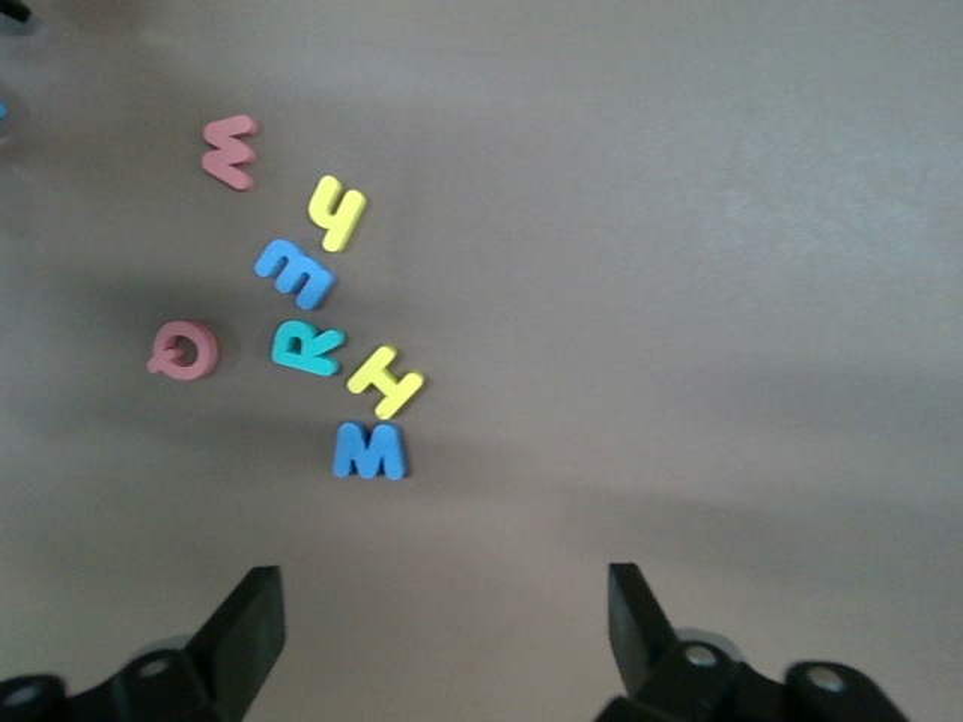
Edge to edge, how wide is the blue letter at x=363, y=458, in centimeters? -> 2.5
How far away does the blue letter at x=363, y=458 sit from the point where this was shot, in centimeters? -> 31.5
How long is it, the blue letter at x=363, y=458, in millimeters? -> 37
